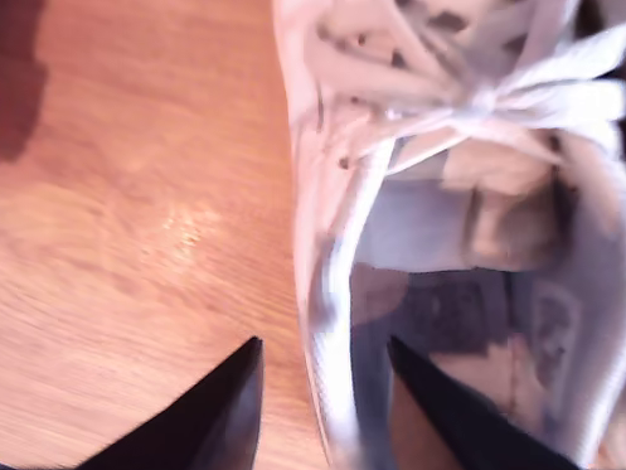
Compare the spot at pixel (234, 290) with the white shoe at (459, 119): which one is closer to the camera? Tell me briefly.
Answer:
The nearer one is the white shoe at (459, 119).
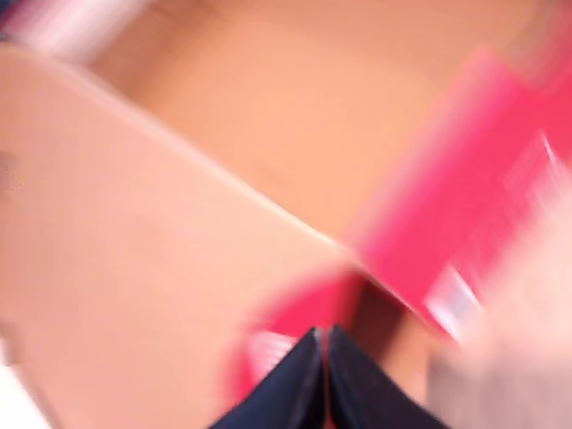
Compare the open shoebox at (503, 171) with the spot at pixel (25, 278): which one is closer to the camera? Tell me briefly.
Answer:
The nearer one is the open shoebox at (503, 171).
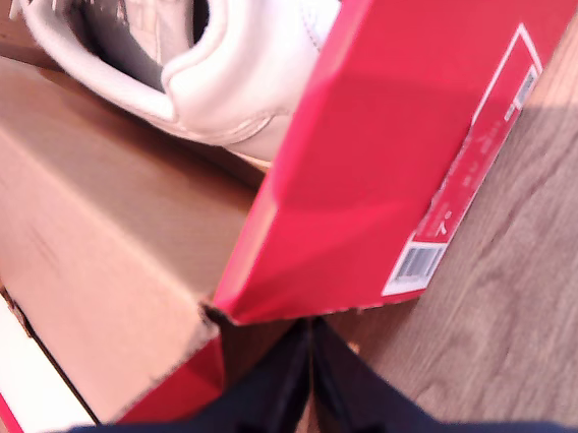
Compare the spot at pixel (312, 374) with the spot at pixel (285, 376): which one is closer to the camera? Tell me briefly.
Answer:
The nearer one is the spot at pixel (285, 376).
